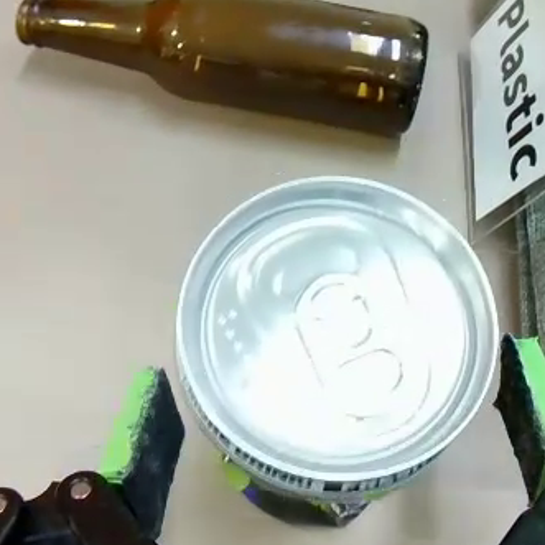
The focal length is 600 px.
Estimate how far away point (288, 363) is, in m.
0.09
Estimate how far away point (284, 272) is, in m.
0.10
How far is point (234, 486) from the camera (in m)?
0.19
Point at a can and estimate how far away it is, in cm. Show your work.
Pixel: (338, 315)
Endpoints: (220, 222), (444, 447)
Size in the image = √((444 − 220)² + (447 − 222)²) = 317 px
Real size ≈ 5.3 cm
Depth = focal length × real size / size in the image = 600 × 5.3 / 317 = 10.0 cm
